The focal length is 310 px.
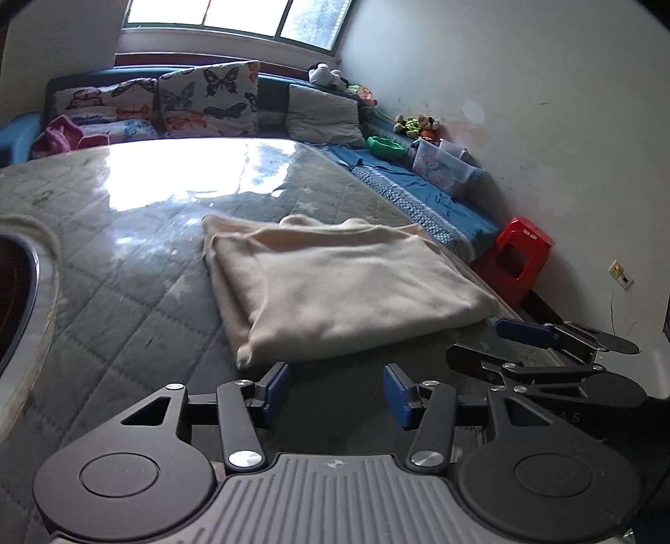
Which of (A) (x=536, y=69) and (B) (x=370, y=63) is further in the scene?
(B) (x=370, y=63)

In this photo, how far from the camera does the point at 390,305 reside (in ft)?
0.827

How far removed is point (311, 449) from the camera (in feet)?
0.540

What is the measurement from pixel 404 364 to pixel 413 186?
162.3cm

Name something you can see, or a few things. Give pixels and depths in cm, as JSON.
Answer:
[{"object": "cream garment", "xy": [335, 285], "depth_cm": 25.1}, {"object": "red stool", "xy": [517, 262], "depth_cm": 153.1}, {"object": "grey quilted table cover", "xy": [138, 301], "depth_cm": 19.2}]

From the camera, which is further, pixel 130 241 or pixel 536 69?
pixel 536 69

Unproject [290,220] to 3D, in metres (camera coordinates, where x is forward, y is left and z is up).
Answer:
(0.315, 0.049, 0.079)

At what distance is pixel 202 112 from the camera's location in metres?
1.363

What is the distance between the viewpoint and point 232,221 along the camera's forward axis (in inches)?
11.13

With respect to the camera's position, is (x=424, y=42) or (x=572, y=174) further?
(x=424, y=42)

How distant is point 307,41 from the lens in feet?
7.042

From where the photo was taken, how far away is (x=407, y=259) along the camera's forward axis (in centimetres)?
32.6

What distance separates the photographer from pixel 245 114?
153.5 centimetres

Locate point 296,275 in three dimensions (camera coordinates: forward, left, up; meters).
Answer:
(0.242, 0.033, 0.017)

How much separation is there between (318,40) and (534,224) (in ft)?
8.159

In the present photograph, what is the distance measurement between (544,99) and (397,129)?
3.560ft

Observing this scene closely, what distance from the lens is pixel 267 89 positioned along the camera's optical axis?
1.609 metres

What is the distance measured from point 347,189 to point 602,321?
1.877 meters
